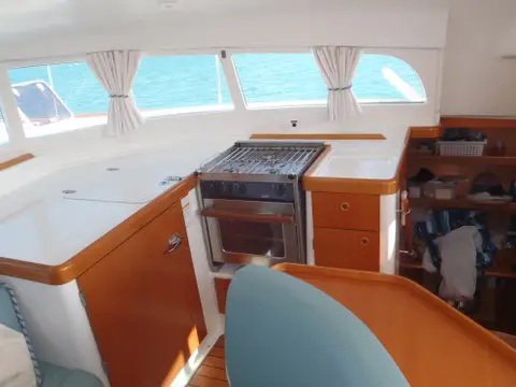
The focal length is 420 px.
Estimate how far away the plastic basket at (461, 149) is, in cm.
248.3
